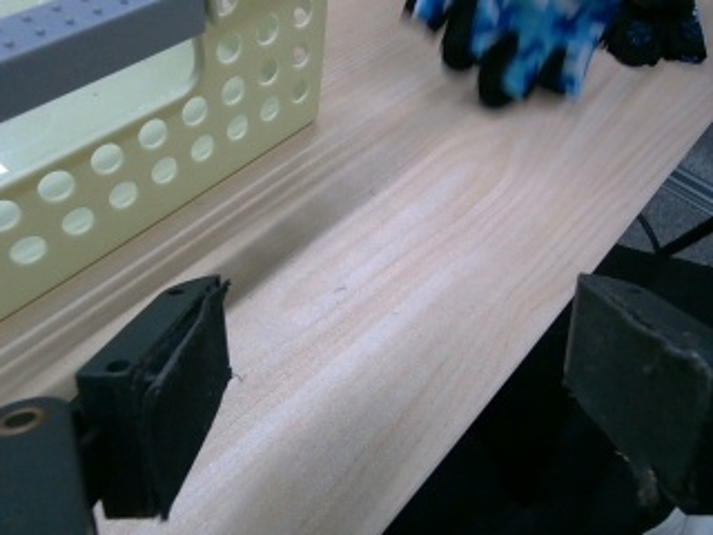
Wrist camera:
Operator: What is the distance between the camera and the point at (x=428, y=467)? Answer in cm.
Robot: about 13.4 centimetres
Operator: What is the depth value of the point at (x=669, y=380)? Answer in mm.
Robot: about 67 millimetres
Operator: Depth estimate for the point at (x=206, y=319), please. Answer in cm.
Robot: about 8.7 centimetres
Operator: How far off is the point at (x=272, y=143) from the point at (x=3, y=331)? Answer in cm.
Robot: about 10.9 centimetres
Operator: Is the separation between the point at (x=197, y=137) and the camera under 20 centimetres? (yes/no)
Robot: yes
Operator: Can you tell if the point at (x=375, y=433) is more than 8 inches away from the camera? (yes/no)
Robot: no
